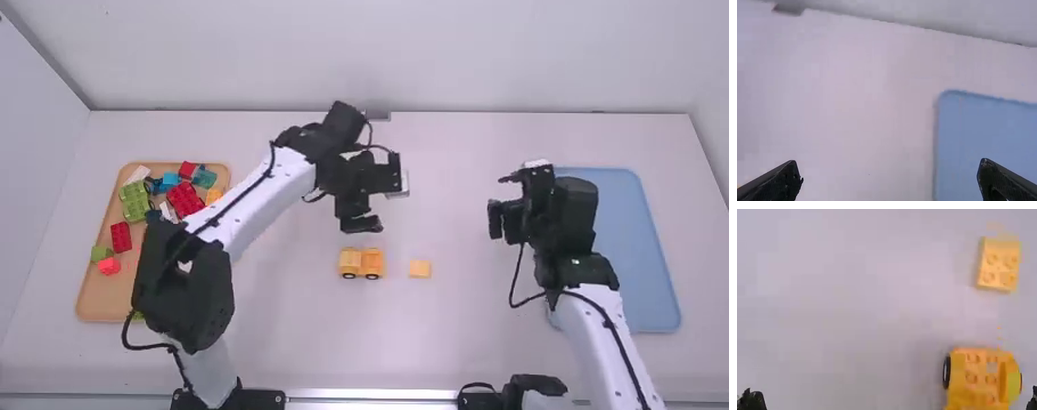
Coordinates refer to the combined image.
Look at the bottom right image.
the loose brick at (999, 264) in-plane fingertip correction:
0.089 meters right; 0.007 meters up
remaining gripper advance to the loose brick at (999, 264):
0.149 meters
